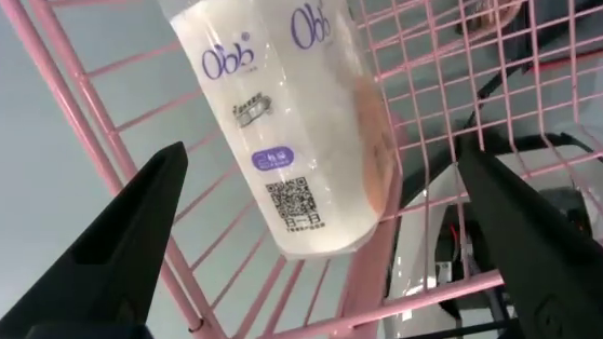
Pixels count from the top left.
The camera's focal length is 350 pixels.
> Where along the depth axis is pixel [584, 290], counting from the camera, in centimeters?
Pixel [584, 290] has a depth from the camera of 7.1 cm.
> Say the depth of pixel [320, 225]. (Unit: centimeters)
Pixel [320, 225] lies at roughly 20.3 cm from the camera.
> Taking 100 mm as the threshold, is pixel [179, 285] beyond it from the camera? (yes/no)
Yes.
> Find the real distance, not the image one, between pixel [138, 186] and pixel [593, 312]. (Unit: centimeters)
Measured point to point, pixel [138, 186] and pixel [593, 312] are 10.9 cm apart.
